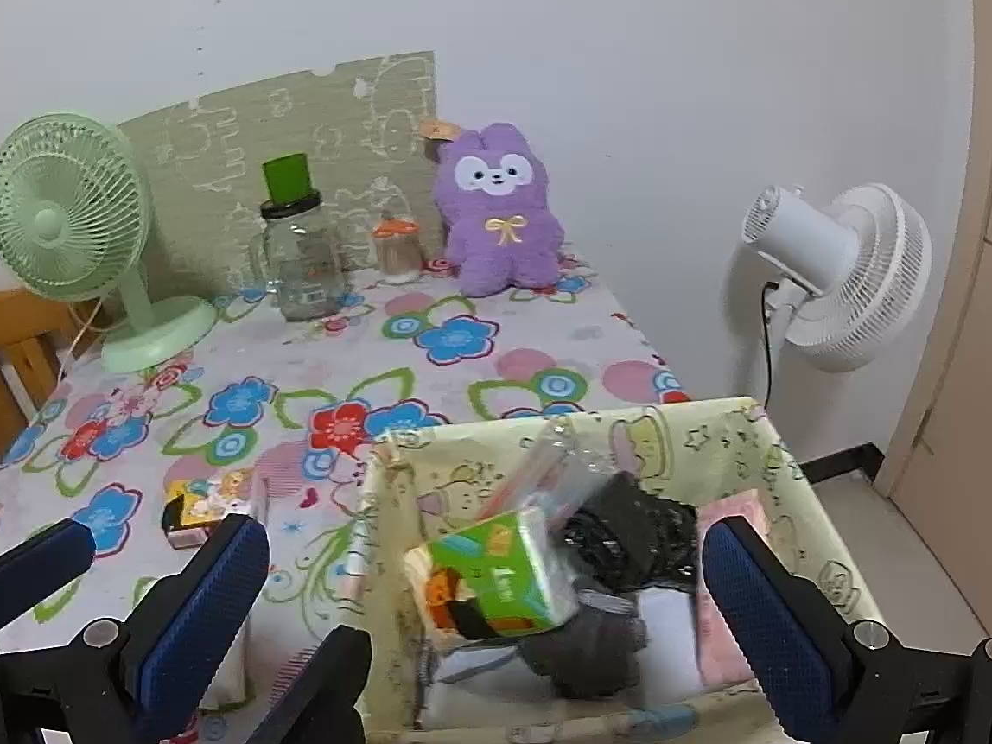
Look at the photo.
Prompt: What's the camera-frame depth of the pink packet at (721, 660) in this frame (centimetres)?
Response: Approx. 20.1 centimetres

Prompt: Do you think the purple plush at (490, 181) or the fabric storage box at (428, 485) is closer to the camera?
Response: The fabric storage box

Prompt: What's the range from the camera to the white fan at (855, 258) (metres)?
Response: Approx. 0.570 metres

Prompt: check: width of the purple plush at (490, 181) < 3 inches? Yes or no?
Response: No

